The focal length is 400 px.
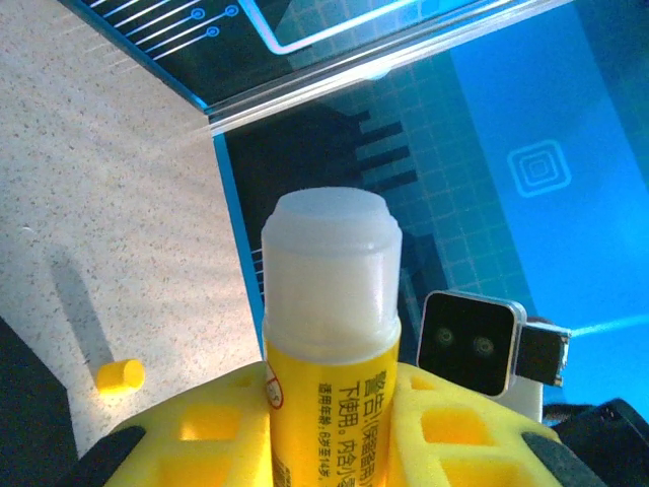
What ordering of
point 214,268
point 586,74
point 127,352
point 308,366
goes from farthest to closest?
point 586,74 → point 214,268 → point 127,352 → point 308,366

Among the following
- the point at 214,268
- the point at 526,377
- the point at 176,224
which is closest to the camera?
the point at 526,377

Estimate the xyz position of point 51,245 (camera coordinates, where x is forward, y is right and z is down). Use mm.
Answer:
(298, -208, 2)

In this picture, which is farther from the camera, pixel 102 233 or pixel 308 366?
pixel 102 233

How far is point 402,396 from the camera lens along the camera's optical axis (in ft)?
0.24

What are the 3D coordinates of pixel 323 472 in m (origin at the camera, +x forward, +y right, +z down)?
(0.067, 0.000, 0.039)

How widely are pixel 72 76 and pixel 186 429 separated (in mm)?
418

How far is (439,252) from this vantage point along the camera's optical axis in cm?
62.0

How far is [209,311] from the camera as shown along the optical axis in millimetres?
488

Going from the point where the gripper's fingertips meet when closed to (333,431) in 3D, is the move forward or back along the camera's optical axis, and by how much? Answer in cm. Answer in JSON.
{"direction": "back", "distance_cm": 2.9}

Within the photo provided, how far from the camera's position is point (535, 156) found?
596 millimetres

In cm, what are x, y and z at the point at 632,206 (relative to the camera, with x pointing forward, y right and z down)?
(55.7, 43.9, -5.2)

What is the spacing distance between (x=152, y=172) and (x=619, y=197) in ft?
2.07

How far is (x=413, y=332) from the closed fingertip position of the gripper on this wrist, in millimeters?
552

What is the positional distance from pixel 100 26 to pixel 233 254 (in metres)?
0.33

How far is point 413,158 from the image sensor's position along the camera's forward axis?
64.4 cm

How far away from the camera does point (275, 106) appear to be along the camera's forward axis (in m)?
0.69

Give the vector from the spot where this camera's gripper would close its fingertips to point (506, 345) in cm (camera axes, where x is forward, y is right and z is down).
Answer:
(7.9, 7.9, 1.1)

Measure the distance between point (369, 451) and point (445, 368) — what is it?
0.13 m

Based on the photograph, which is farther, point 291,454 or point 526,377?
point 526,377

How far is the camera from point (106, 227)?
0.36 meters

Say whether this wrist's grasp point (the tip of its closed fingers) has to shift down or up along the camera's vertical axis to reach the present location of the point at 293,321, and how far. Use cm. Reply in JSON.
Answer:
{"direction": "up", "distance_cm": 2.2}

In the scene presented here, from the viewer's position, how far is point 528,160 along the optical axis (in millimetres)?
598

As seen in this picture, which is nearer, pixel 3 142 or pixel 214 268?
pixel 3 142

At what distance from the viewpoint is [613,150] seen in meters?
0.57

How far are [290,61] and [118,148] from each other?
34.4 cm

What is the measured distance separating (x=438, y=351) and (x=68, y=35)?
444 mm
